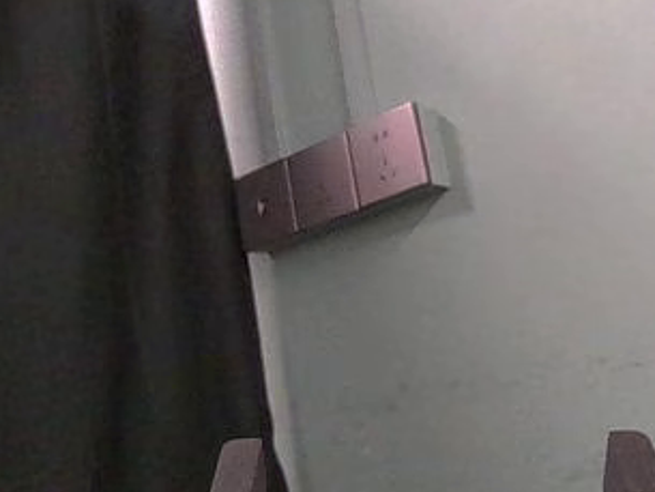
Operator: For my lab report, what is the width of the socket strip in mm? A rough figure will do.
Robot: Somewhere near 88mm.
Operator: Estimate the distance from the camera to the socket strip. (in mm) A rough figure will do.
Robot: 832mm, roughly.
